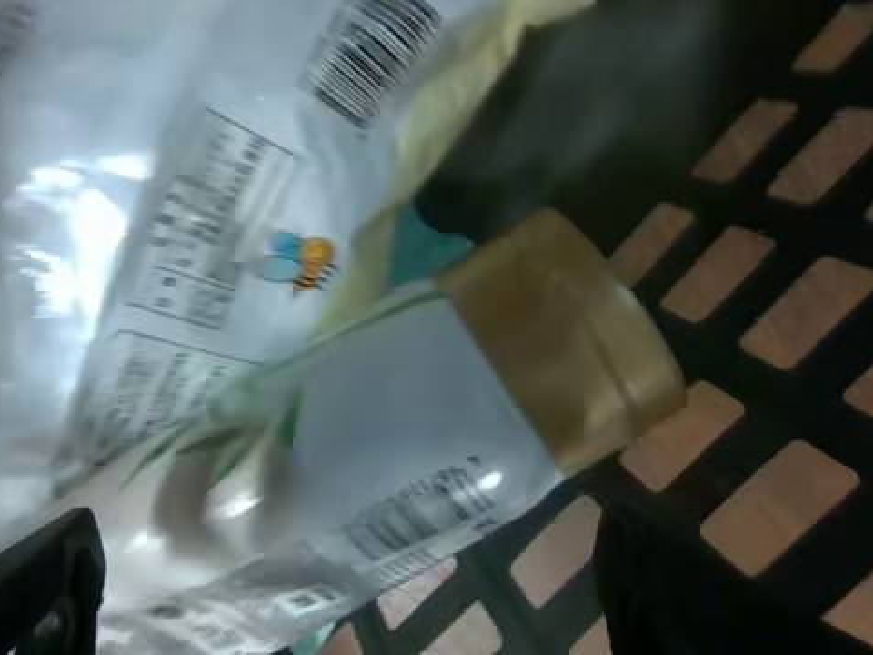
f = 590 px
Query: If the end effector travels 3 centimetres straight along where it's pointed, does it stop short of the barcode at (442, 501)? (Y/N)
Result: N
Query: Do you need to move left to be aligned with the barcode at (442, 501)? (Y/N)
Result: N
